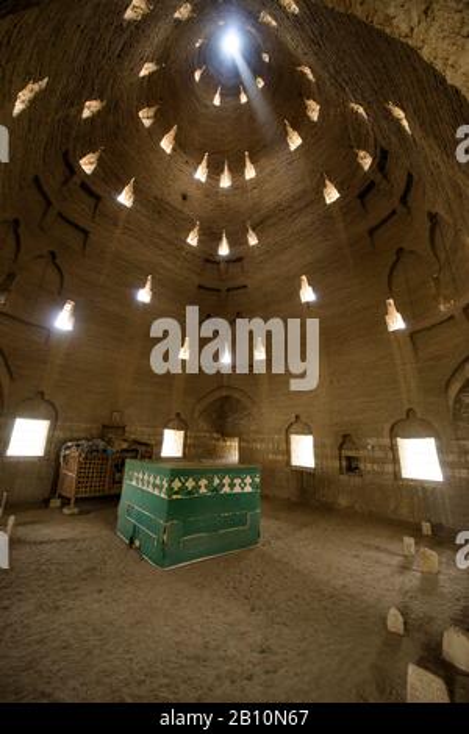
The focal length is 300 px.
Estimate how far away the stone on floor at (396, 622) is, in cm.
326.4
